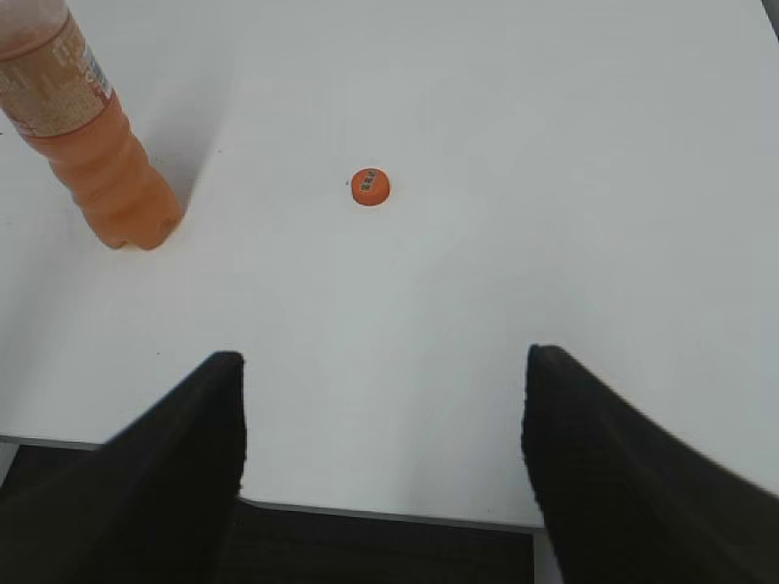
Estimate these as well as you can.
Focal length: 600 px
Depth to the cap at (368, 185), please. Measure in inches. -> 17.5
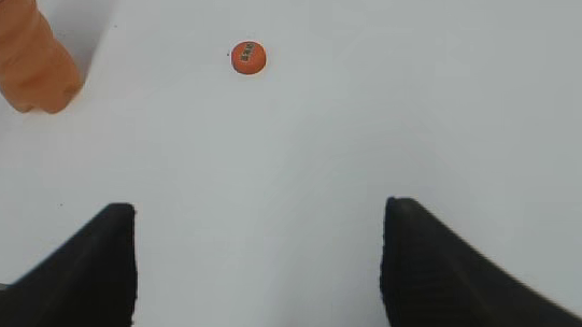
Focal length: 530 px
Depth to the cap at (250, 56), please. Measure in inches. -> 17.5
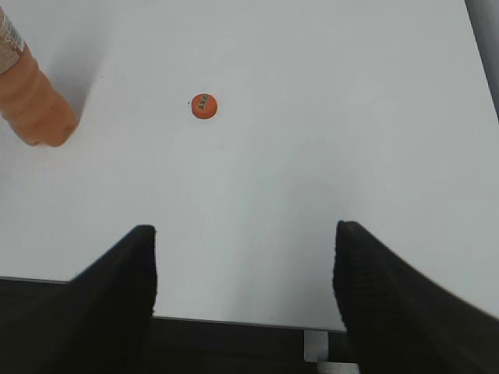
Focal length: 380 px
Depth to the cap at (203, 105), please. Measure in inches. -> 17.2
